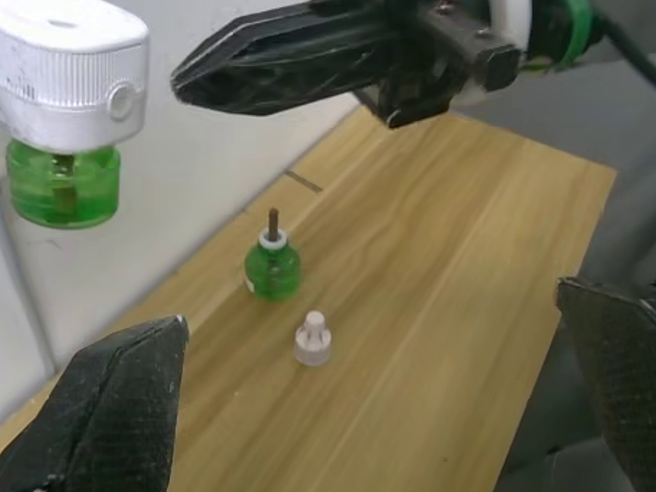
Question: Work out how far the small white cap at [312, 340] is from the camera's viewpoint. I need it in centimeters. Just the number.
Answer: 38.3

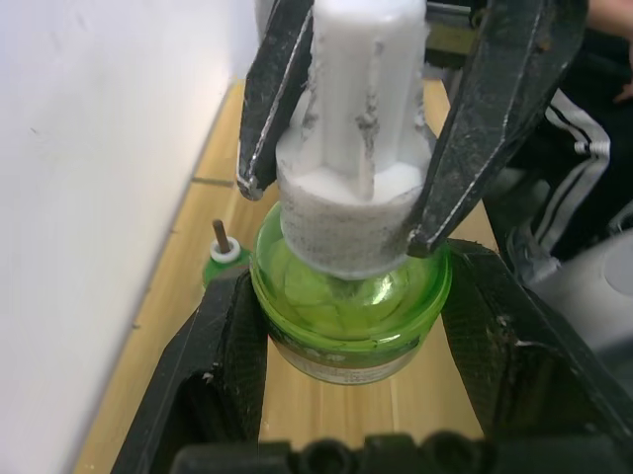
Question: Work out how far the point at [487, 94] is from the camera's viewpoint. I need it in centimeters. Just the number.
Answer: 6.3

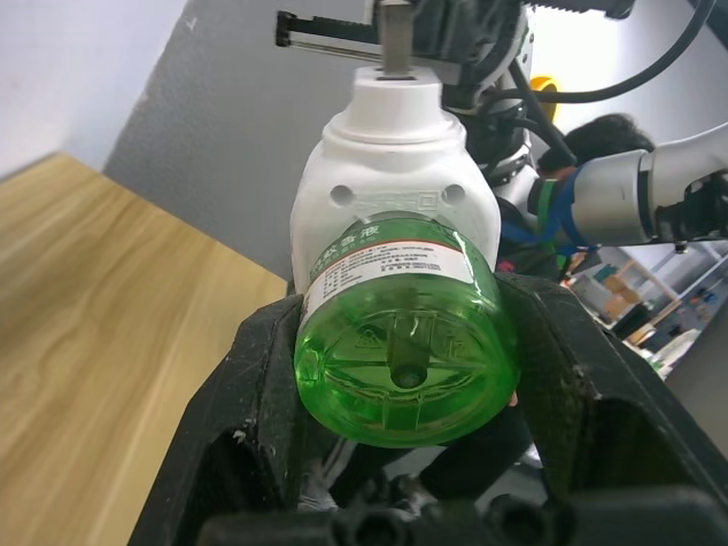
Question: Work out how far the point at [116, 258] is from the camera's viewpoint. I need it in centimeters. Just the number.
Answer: 38.2

